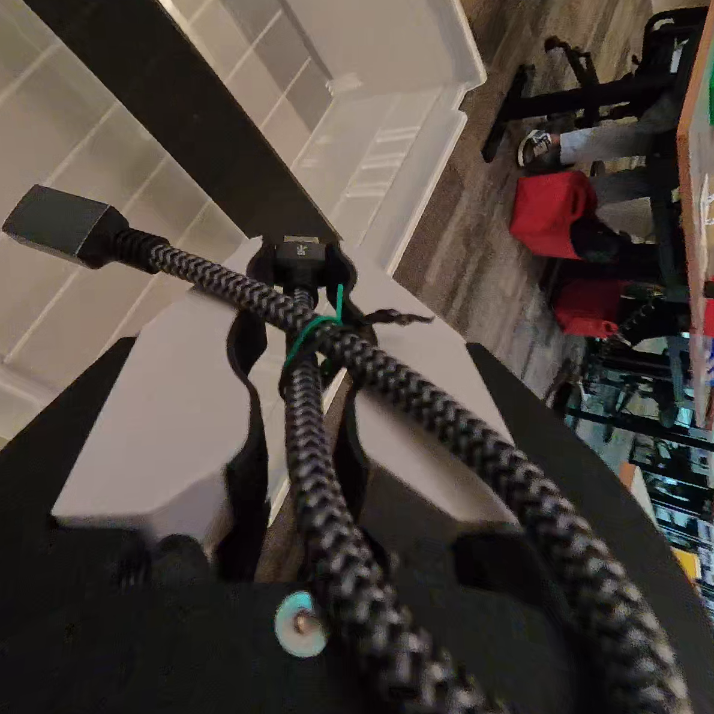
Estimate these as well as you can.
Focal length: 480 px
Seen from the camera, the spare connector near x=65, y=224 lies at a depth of 4.1in.
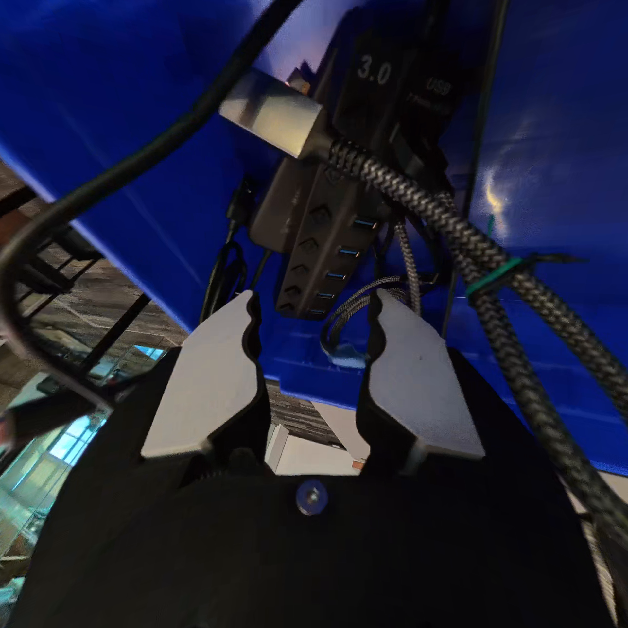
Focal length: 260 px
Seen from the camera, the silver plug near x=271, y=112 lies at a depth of 3.1in.
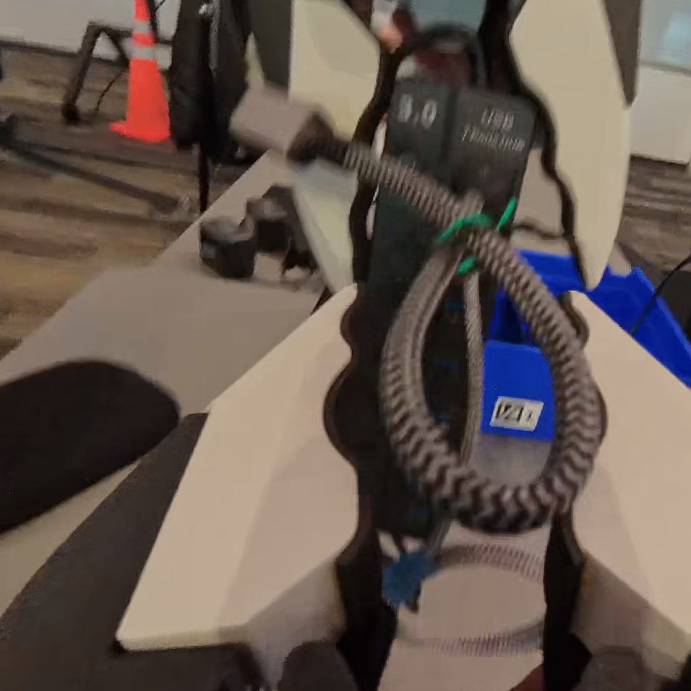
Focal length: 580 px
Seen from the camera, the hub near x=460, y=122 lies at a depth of 6.8in.
